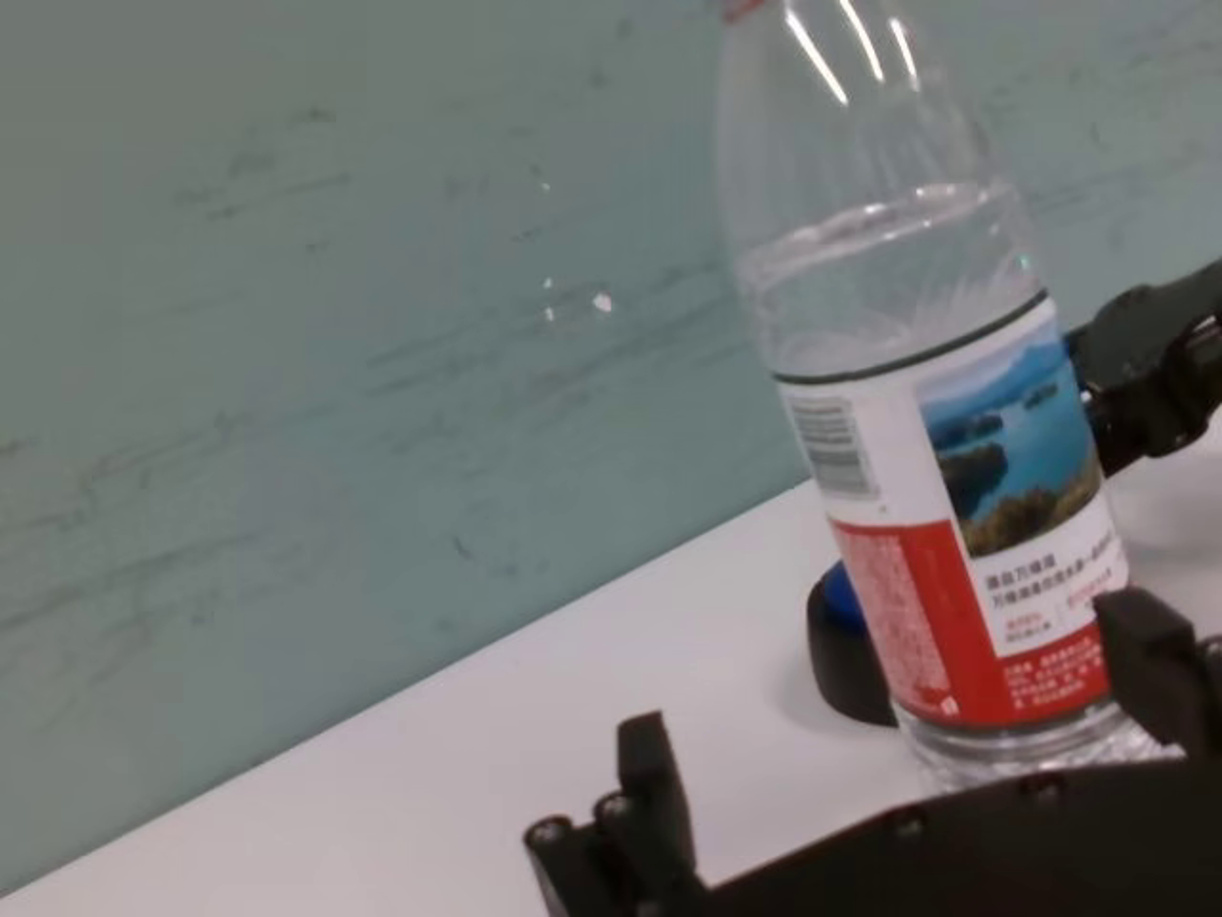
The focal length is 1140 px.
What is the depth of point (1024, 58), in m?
0.596
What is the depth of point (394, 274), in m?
0.492
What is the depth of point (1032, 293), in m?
0.240
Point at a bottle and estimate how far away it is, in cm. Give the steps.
Pixel: (902, 310)
Edges: (794, 425), (1061, 338)
Apparent span = √((1061 - 794)² + (425 - 338)²) = 281 px
True span ≈ 5.9 cm
Depth = focal length × true span / apparent span = 1140 × 5.9 / 281 = 23.9 cm
